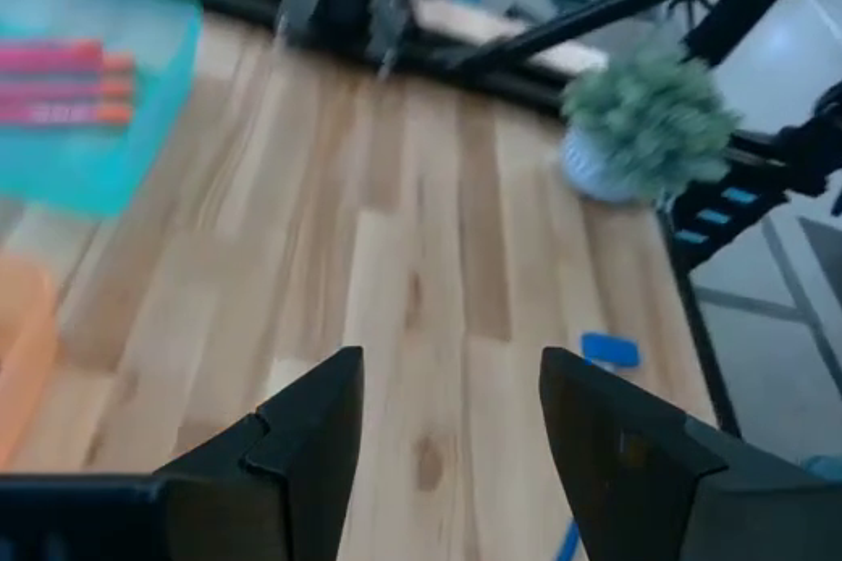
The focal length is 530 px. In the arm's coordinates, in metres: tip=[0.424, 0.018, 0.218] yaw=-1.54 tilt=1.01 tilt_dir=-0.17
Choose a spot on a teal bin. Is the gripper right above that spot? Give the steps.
Teal bin: at (75, 170)
Going straight down, the gripper lands at: (312, 554)
Offset right in the image ≈ -0.200 m
Offset up in the image ≈ 0.238 m
Image right, in the arm's axes = (cos(yaw), sin(yaw)) = (cos(-1.54), sin(-1.54)) = (0.031, -1.000)
Image up, in the arm's axes = (-sin(yaw), cos(yaw)) = (1.000, 0.031)
Move = offset right × image right + offset up × image up = -0.200 × (0.031, -1.000) + 0.238 × (1.000, 0.031) = (0.232, 0.207) m
Goal = tip + move = (0.424, 0.018) + (0.232, 0.207) = (0.656, 0.225) m
Distance to move = √(0.232² + 0.207²) = 0.311 m
Lined up (within 0.02 m)? 0.311 ≥ 0.02, so no
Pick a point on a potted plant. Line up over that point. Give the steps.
Potted plant: at (653, 123)
Going straight down, the gripper lands at: (312, 554)
Offset right in the image ≈ 0.241 m
Offset up in the image ≈ 0.325 m
Image right, in the arm's axes = (cos(yaw), sin(yaw)) = (cos(-1.54), sin(-1.54)) = (0.031, -1.000)
Image up, in the arm's axes = (-sin(yaw), cos(yaw)) = (1.000, 0.031)
Move = offset right × image right + offset up × image up = 0.241 × (0.031, -1.000) + 0.325 × (1.000, 0.031) = (0.332, -0.231) m
Goal = tip + move = (0.424, 0.018) + (0.332, -0.231) = (0.756, -0.213) m
Distance to move = √(0.332² + (-0.231)²) = 0.404 m
Already lined up (within 0.02 m)? 0.404 ≥ 0.02, so no
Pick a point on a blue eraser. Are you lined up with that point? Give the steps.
Blue eraser: at (606, 350)
Going straight down, the gripper lands at: (312, 554)
Offset right in the image ≈ 0.224 m
Offset up in the image ≈ 0.160 m
Image right, in the arm's axes = (cos(yaw), sin(yaw)) = (cos(-1.54), sin(-1.54)) = (0.031, -1.000)
Image up, in the arm's axes = (-sin(yaw), cos(yaw)) = (1.000, 0.031)
Move = offset right × image right + offset up × image up = 0.224 × (0.031, -1.000) + 0.160 × (1.000, 0.031) = (0.167, -0.219) m
Goal = tip + move = (0.424, 0.018) + (0.167, -0.219) = (0.591, -0.201) m
Distance to move = √(0.167² + (-0.219)²) = 0.275 m
Lined up (within 0.02 m)? 0.275 ≥ 0.02, so no
